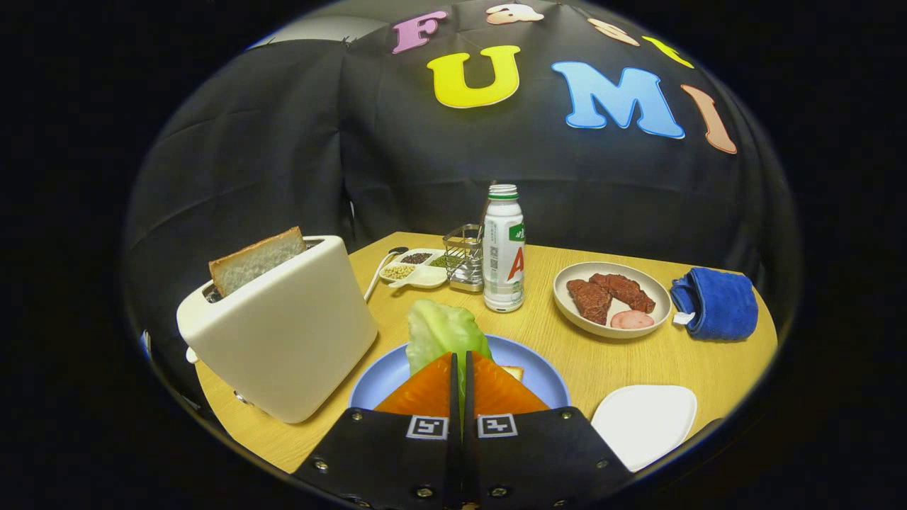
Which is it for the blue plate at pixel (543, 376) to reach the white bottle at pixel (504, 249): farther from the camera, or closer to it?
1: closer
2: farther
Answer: 2
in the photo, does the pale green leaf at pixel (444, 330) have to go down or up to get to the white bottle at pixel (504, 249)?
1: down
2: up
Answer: 2
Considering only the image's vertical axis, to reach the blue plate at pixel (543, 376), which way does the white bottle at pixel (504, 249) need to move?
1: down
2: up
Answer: 1
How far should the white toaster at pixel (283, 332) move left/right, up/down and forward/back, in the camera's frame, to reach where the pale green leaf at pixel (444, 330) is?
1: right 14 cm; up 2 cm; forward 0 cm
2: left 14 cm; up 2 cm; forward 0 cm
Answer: 1
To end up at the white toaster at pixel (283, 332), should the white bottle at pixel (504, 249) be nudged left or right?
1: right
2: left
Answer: 2
